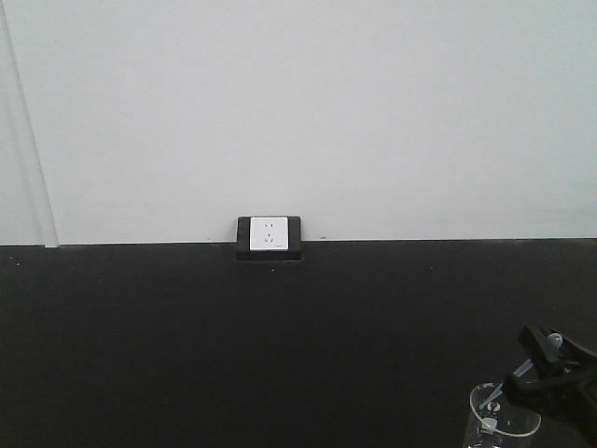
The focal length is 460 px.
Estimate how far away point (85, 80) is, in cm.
94.5
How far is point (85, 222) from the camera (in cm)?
108.4
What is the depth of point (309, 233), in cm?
110.5
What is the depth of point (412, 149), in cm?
102.4
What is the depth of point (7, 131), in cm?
97.1
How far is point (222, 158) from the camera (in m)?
1.020
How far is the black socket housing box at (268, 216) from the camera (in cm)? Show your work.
Real size ≈ 14.5 cm
Opposite edges: (238, 217), (299, 216)
Apparent size = √((299 − 238)² + (217 − 216)²) = 61 px
Distance = focal length × real size ÷ apparent size = 460 × 14.5 ÷ 61 = 109.3 cm
